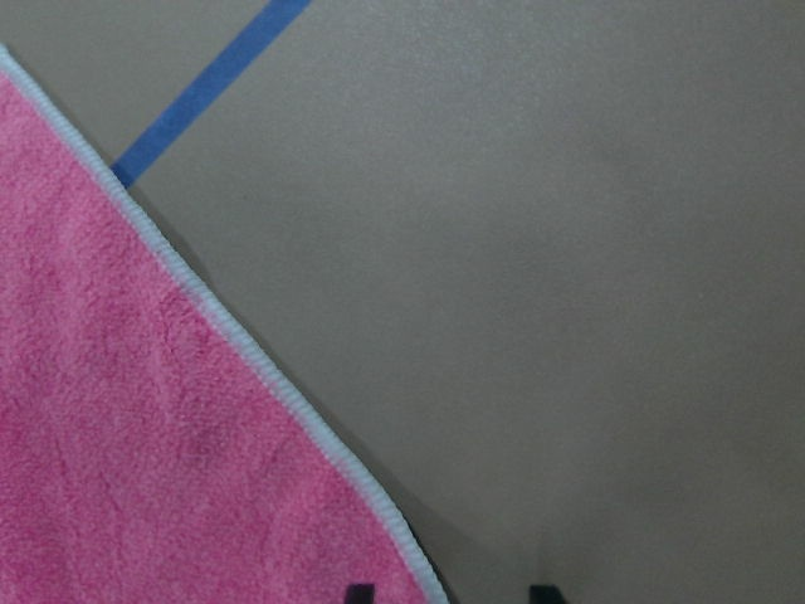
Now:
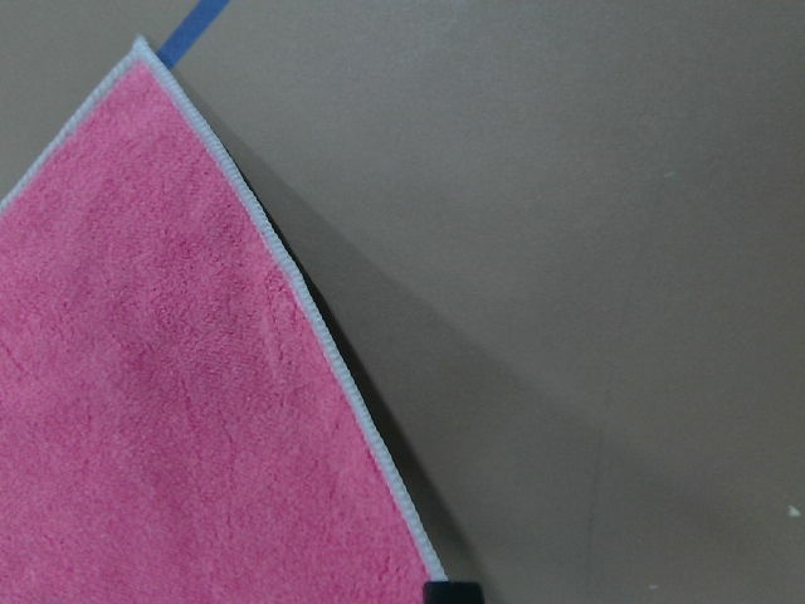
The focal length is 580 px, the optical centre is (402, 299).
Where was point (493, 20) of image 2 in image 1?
[597, 68]
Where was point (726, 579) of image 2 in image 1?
out of view
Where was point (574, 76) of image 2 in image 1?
[705, 140]
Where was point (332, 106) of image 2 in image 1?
[385, 167]
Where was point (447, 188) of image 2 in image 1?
[535, 275]
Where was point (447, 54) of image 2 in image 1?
[536, 108]
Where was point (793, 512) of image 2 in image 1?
out of view
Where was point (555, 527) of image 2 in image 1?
out of view
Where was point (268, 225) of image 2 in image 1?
moved
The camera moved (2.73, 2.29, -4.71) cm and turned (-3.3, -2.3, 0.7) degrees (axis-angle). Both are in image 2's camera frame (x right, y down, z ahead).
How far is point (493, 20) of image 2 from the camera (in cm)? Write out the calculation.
Match in image 1: (597, 68)
Lens distortion: small
With the camera's turn undone = (597, 68) rotated by (3.3, 2.3, -0.7) degrees = (625, 22)
Parallax in x = 625 − 493 = 132 px
Pixels from centre = 625 − 402 = 223 px
Depth = (focal length × move right − pixels from centre × move ahead) / parallax = (580 × 2.73 − 223 × (-4.71)) / 132 = (1583.4 − (-1050.33)) / 132 = 2633.73 / 132 = 20.0 cm
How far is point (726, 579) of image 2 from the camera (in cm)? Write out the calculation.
Match in image 1: out of view, so can't triangulate
Estimated depth ≈ 18.3 cm
